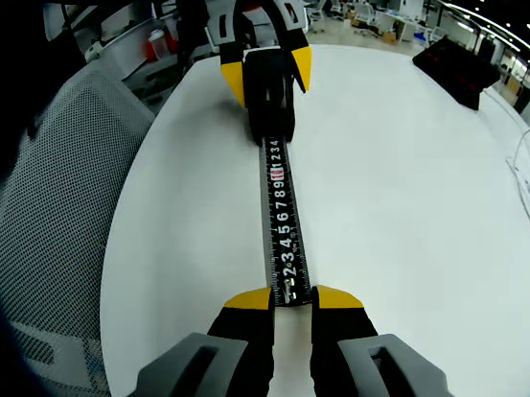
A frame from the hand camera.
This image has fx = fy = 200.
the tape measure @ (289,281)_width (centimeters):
2.3
